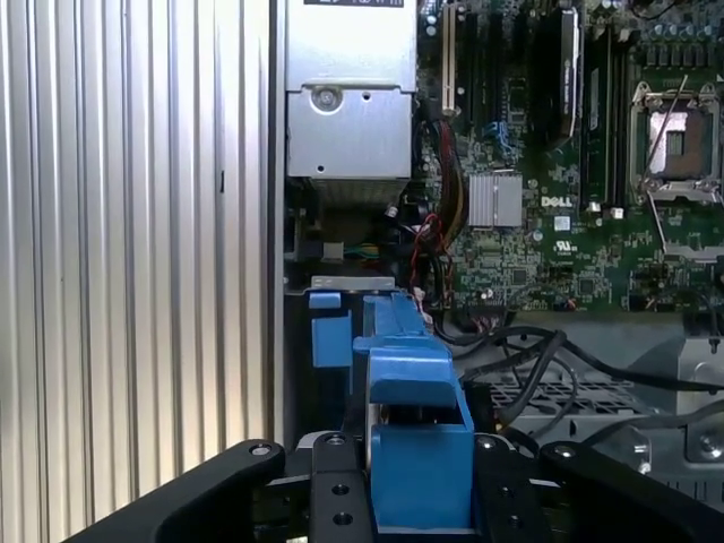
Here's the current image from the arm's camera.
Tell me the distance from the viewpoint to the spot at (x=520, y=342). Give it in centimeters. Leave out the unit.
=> 38.9
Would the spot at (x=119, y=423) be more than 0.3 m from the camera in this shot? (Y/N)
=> Y
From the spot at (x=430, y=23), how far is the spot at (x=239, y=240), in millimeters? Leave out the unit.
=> 240
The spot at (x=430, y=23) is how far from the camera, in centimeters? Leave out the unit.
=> 36.0
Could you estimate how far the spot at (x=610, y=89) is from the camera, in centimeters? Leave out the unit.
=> 35.5
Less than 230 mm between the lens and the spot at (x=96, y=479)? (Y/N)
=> N
